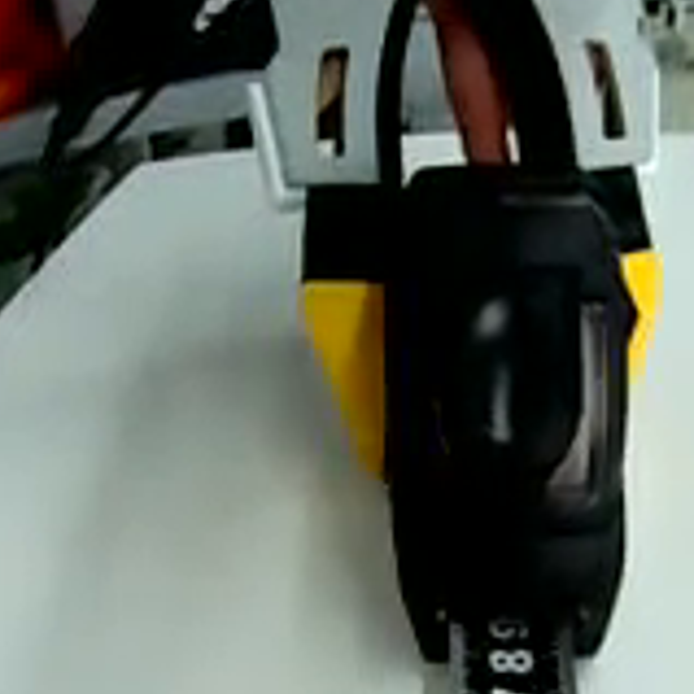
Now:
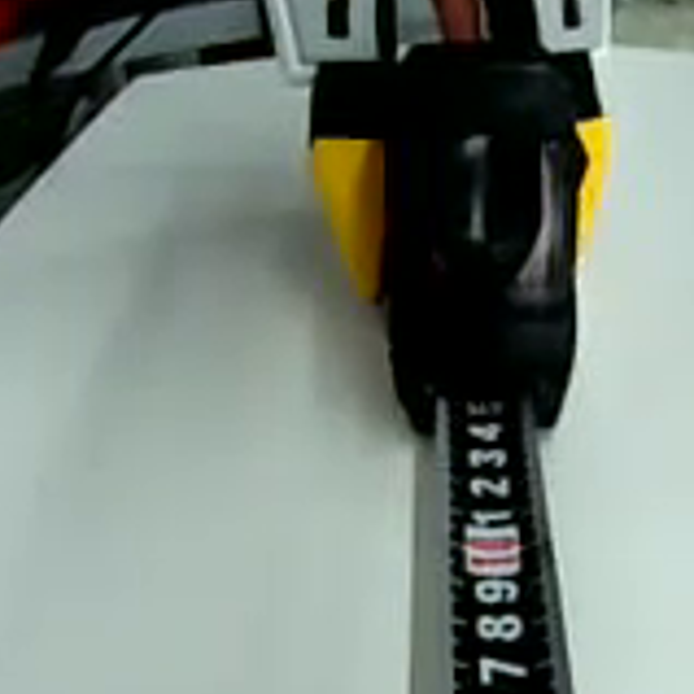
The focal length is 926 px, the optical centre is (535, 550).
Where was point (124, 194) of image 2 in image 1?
[112, 310]
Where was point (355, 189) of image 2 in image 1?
[353, 346]
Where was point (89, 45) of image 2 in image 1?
[102, 118]
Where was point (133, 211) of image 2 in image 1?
[120, 333]
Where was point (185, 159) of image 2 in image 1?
[181, 268]
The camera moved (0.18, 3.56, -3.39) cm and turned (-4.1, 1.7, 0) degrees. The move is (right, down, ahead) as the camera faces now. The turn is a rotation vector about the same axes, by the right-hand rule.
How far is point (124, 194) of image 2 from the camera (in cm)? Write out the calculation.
Same point in image 1: (112, 310)
Lens distortion: too large to triangulate
Estimated depth ~ 33.7 cm
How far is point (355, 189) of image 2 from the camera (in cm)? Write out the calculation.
Same point in image 1: (353, 346)
Lens distortion: too large to triangulate
Estimated depth ~ 23.5 cm
